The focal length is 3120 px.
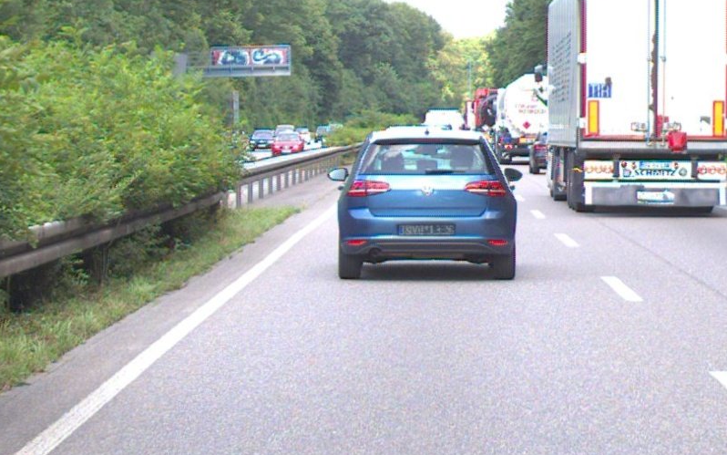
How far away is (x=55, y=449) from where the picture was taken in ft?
48.0

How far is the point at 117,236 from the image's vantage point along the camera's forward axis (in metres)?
26.2

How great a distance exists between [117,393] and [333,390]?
48.6 inches

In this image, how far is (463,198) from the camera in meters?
28.8

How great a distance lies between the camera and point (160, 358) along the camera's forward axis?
19666 mm

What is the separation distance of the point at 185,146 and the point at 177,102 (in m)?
2.39

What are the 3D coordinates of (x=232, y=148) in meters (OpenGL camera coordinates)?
(-1.42, 0.86, -34.12)

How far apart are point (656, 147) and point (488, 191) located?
2203 centimetres

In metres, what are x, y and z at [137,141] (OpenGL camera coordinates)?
(-2.01, 0.76, -27.71)

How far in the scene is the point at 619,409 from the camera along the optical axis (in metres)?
16.4

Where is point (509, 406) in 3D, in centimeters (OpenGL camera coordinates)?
(79, -96, -1683)

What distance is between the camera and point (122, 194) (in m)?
25.4

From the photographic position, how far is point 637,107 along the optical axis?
164 feet

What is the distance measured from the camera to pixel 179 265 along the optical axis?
99.6ft

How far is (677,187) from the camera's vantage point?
164 feet
